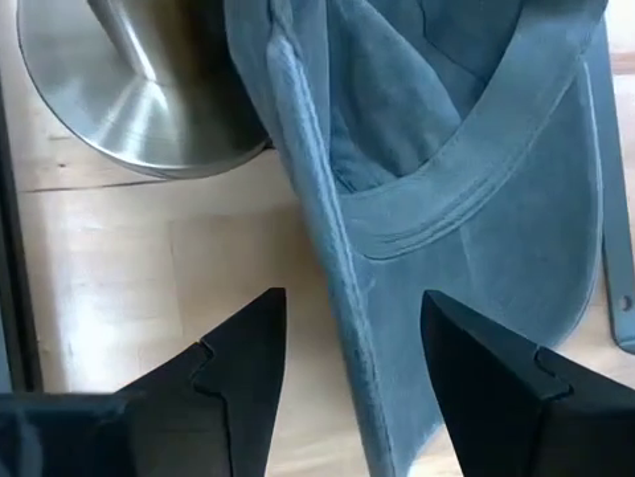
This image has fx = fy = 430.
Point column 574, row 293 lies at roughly 0.198 m from the camera.
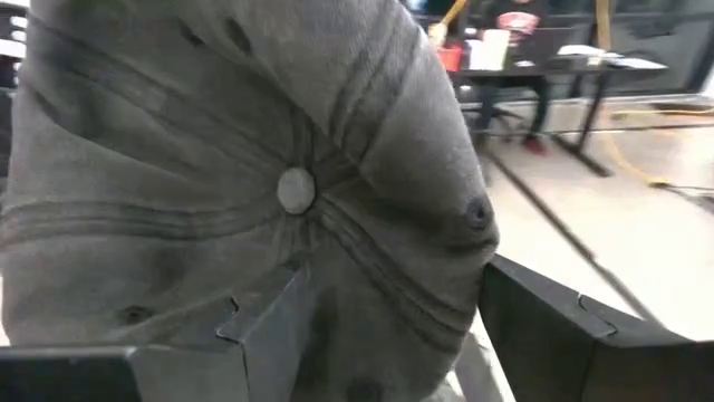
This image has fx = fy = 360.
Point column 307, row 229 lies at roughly 0.105 m from the camera.
